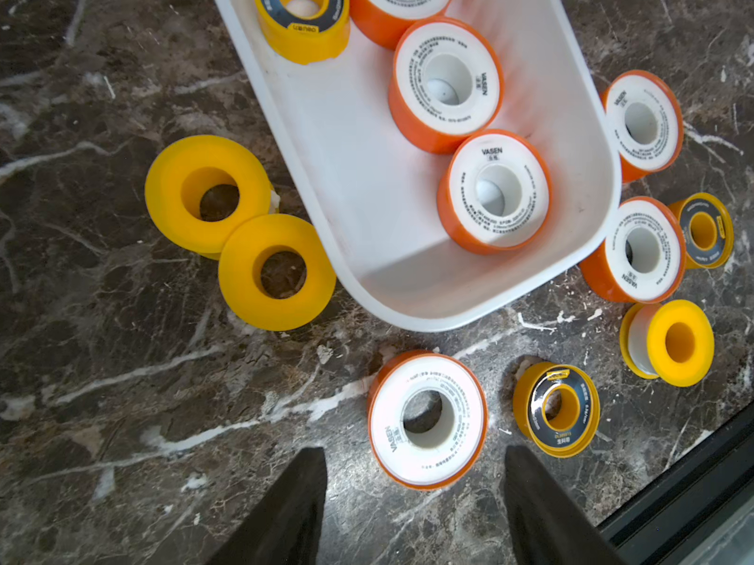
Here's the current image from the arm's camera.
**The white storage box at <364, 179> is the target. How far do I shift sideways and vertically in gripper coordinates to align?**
Left by 31 millimeters, up by 51 millimeters

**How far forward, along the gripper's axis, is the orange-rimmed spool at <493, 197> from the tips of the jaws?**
155 millimeters

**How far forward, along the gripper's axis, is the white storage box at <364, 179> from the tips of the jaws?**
146 millimeters

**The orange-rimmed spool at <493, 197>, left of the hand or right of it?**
Right

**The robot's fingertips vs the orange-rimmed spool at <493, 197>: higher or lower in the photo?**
Lower

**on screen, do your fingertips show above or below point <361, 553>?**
Above

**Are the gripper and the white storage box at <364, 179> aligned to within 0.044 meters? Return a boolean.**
False

